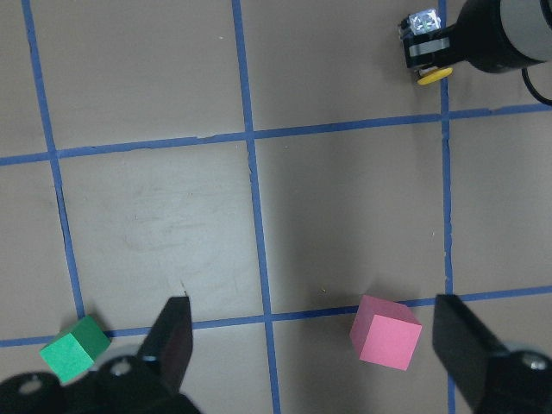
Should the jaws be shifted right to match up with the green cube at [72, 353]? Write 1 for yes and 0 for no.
0

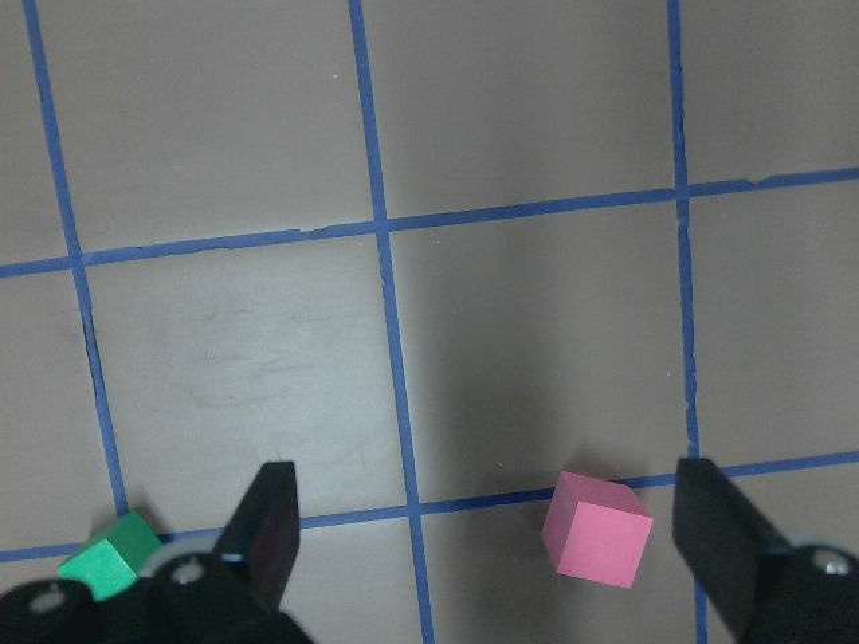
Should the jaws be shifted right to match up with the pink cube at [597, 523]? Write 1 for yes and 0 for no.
1

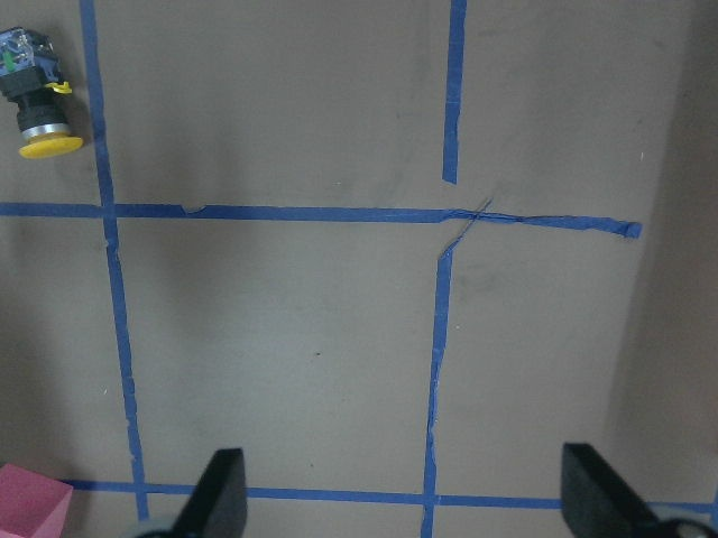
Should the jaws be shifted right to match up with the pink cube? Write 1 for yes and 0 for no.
0

